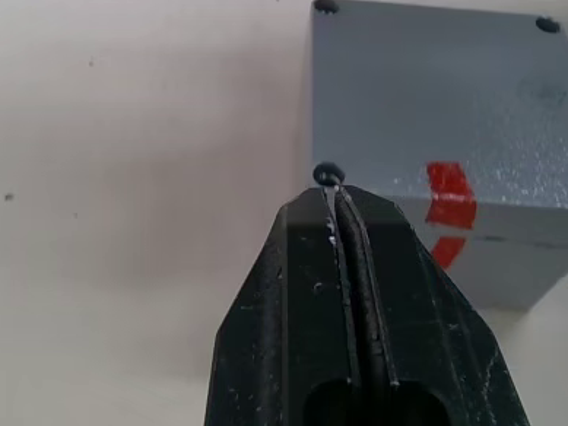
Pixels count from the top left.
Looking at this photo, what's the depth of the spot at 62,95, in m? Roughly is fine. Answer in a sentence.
Along the camera's viewing axis, the spot at 62,95 is 0.20 m out.
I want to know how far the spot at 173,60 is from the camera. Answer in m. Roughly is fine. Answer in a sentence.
The camera depth at the spot at 173,60 is 0.22 m.
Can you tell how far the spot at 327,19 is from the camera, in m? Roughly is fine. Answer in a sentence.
The image puts the spot at 327,19 at a depth of 0.16 m.
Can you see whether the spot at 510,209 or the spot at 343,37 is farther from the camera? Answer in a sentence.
In this photo, of the spot at 510,209 and the spot at 343,37, the more distant one is the spot at 343,37.
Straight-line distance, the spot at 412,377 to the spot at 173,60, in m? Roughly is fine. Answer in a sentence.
The Euclidean distance from the spot at 412,377 to the spot at 173,60 measures 0.18 m.
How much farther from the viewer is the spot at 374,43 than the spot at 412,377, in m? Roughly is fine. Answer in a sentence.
How much farther the spot at 374,43 is than the spot at 412,377 from the camera: 0.10 m.
